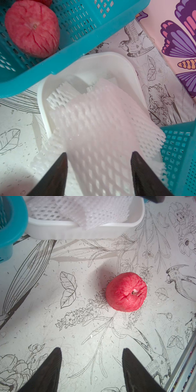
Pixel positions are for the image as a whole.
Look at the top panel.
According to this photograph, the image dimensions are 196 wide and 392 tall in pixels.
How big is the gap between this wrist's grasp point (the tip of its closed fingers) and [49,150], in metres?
0.058

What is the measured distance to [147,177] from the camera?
0.223 ft

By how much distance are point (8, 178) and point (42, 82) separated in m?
0.156

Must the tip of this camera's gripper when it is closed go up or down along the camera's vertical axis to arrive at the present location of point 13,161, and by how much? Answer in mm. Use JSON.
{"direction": "down", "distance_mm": 46}

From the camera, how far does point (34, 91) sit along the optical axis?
0.198m

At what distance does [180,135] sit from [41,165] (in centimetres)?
23.5

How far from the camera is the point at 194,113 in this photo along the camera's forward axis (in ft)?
1.128

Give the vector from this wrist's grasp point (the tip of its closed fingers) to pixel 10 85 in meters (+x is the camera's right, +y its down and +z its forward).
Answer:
(-0.080, -0.059, 0.003)

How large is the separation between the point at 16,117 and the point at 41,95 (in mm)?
85

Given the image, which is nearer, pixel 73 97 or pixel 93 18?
pixel 73 97

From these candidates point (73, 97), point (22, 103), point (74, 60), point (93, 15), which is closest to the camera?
point (74, 60)

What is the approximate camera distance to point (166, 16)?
0.269m

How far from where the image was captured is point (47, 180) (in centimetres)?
6.7

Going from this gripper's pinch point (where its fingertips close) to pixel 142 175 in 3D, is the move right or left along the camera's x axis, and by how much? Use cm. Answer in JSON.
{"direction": "right", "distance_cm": 2.7}

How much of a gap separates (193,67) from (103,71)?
0.910 feet

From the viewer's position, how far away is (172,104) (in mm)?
315

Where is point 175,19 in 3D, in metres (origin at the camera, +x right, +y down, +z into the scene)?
(0.189, -0.176, 0.261)

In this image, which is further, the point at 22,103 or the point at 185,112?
the point at 185,112

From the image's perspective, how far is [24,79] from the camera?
10.3 centimetres

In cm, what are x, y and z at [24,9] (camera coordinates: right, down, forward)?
(-9.4, -10.5, 14.0)

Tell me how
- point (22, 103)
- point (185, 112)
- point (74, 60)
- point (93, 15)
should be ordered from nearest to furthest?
point (74, 60) → point (22, 103) → point (93, 15) → point (185, 112)

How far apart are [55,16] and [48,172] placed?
0.175 m

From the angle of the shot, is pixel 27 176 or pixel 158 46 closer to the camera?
pixel 27 176

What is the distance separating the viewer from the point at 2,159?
176mm

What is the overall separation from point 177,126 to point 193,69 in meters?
0.188

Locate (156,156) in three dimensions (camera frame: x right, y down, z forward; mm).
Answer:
(94, 86, 176)

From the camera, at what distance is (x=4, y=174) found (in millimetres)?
176
